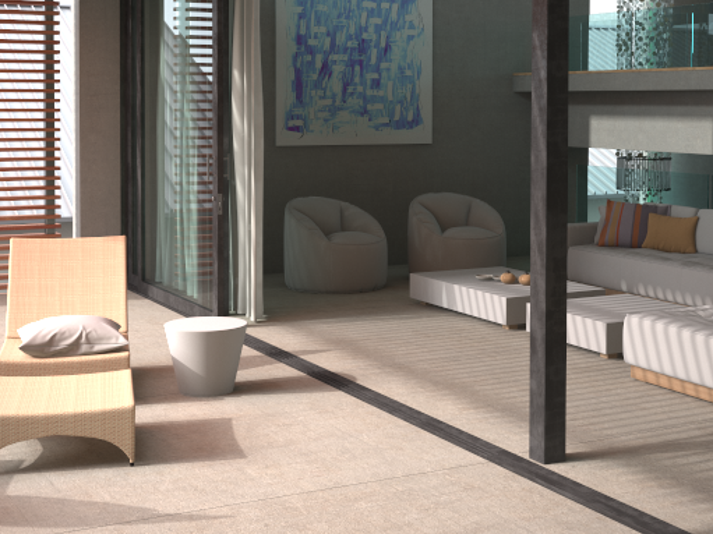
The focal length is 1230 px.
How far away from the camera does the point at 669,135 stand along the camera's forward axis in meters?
11.2

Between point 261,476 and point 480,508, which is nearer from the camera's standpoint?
point 480,508

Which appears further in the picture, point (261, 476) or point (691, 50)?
point (691, 50)

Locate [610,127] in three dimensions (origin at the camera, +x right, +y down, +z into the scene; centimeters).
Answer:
(251, -137, 1200)

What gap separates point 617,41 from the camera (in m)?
11.7

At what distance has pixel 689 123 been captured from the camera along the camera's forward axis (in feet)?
36.0

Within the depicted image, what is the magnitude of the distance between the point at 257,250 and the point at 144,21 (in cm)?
247

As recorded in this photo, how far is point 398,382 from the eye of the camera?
24.2 feet

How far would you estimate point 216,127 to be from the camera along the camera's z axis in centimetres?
893

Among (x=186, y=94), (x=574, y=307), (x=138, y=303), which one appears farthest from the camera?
(x=138, y=303)

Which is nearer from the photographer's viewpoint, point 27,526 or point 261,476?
point 27,526

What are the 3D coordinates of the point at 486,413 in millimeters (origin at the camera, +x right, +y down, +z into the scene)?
(695, 775, 6657)

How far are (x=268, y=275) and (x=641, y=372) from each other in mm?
5235

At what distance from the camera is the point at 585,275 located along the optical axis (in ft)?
34.6

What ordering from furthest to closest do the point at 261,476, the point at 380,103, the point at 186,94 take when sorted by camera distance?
1. the point at 380,103
2. the point at 186,94
3. the point at 261,476

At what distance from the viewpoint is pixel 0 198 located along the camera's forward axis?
1084 centimetres

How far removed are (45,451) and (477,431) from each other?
2109mm

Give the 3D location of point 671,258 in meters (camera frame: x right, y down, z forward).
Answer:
(2.57, -0.07, 9.96)

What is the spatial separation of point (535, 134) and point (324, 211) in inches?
223

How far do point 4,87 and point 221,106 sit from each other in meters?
8.52

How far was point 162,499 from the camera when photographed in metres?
5.36

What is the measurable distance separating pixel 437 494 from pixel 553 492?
0.50 m

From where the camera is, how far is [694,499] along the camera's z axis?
521 centimetres
